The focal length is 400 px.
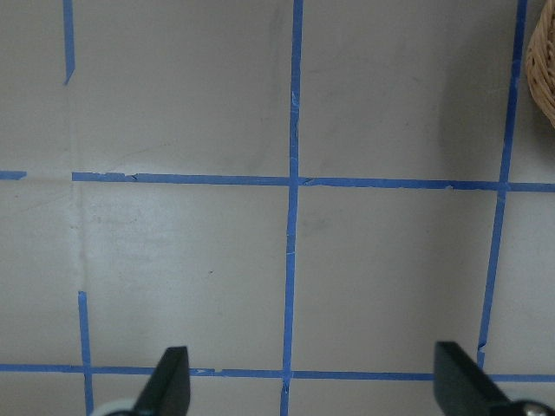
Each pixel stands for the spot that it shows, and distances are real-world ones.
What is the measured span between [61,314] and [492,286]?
51.6 cm

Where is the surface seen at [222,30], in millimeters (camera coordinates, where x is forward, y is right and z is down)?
(427, -60, -188)

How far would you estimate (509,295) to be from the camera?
48.0 cm

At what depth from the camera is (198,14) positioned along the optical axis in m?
0.424

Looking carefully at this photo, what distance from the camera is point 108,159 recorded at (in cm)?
45.1

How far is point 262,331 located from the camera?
1.600 feet

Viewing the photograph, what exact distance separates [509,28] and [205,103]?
1.095ft

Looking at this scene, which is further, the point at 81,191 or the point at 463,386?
the point at 81,191

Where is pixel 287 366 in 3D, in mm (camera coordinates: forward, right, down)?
(496, 10, 194)

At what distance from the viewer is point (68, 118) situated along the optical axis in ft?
1.455

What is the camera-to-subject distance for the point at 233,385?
0.500m

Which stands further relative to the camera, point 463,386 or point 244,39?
point 244,39

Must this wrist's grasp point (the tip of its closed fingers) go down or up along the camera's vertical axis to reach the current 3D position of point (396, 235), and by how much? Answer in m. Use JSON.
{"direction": "up", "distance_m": 0.026}

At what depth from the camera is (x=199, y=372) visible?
0.497m

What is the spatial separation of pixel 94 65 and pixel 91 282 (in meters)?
0.248

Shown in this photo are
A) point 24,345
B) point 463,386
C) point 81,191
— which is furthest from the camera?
point 24,345

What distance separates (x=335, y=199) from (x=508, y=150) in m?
0.200

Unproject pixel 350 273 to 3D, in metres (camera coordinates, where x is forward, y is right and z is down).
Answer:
(0.475, 0.084, 0.077)

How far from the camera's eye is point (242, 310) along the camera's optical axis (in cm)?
48.3

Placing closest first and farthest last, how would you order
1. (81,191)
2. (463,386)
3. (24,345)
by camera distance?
(463,386) < (81,191) < (24,345)

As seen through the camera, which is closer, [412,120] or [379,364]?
[412,120]

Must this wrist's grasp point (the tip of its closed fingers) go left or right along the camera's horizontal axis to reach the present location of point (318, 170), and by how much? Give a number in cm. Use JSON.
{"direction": "right", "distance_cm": 3.2}

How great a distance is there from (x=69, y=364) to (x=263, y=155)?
13.81 inches

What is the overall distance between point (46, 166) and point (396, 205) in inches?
15.68

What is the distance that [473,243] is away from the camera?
1.536ft

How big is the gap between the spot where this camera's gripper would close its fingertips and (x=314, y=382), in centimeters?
37.6

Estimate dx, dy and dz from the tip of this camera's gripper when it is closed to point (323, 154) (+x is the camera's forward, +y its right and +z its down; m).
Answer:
(0.290, 0.038, -0.117)
